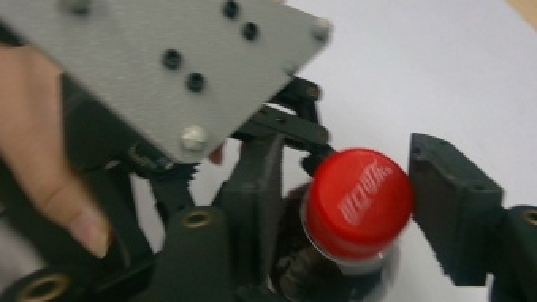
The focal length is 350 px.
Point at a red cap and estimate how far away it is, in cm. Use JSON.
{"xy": [360, 200], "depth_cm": 8.5}
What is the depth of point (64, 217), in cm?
10.8
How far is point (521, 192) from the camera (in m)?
0.314
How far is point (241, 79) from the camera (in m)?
0.075
